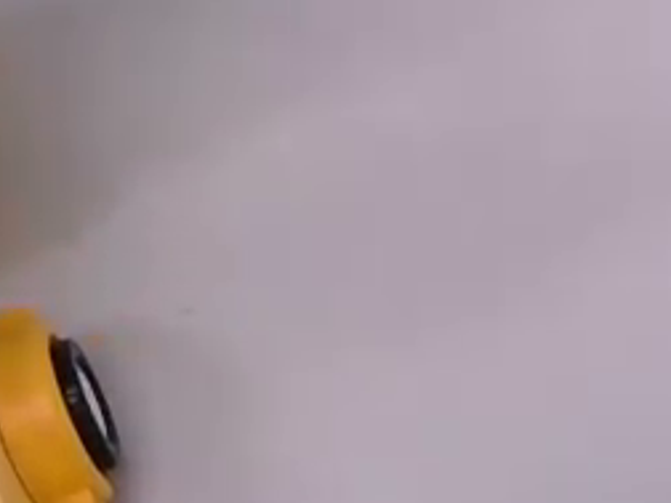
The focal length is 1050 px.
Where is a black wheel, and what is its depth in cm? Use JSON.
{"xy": [83, 395], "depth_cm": 19.1}
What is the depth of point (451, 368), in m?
0.215
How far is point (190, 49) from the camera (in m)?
0.265
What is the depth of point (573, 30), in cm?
26.1
